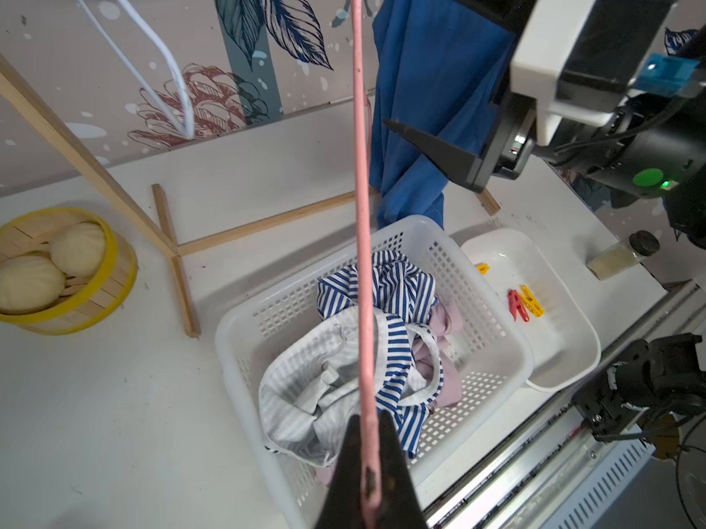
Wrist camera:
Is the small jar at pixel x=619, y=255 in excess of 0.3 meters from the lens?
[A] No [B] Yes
[B]
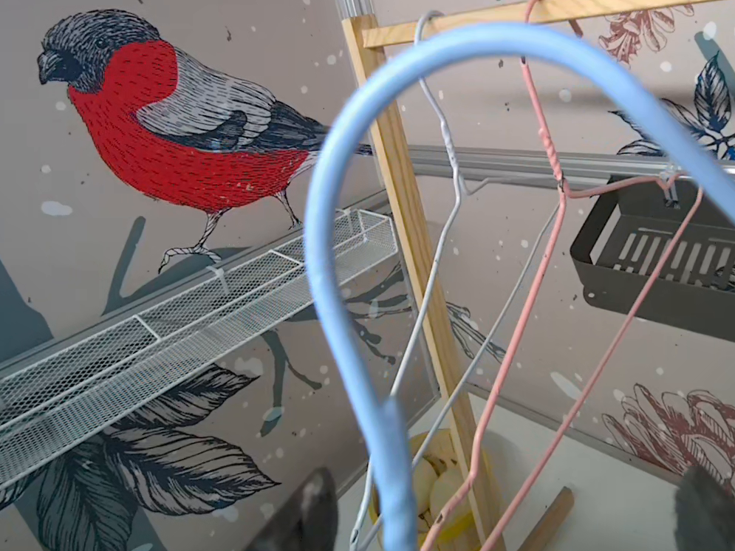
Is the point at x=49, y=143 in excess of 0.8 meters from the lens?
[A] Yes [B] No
[B]
